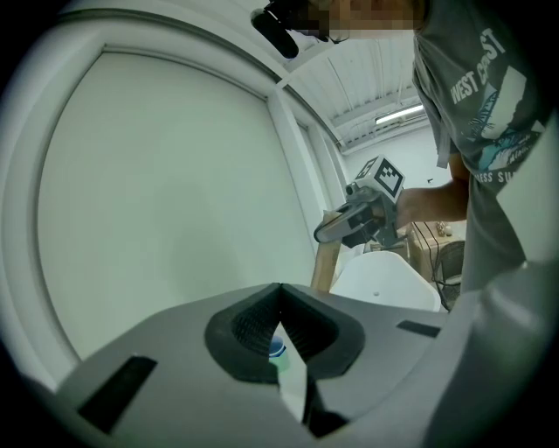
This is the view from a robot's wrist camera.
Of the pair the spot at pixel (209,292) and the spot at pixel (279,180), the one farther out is the spot at pixel (279,180).
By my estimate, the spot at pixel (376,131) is 260.3 centimetres from the camera.
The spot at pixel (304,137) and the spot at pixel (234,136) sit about 151.3 centimetres from each other.
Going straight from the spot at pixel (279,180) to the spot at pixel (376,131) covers 356.6 centimetres.
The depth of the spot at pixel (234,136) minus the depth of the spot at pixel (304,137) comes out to -110.6 centimetres.
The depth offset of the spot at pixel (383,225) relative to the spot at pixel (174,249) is -23.2 centimetres.
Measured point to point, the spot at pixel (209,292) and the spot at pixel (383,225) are 62.9 centimetres apart.
